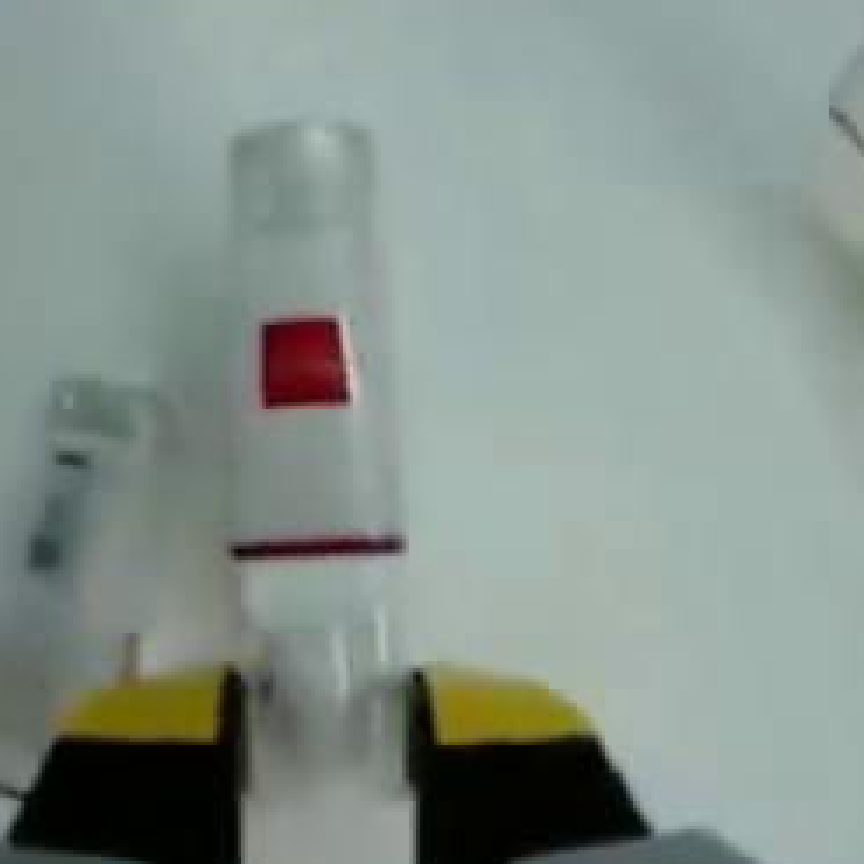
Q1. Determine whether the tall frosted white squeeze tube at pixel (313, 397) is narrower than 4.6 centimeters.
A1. yes

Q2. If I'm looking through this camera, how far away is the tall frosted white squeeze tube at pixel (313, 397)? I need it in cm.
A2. 11.3

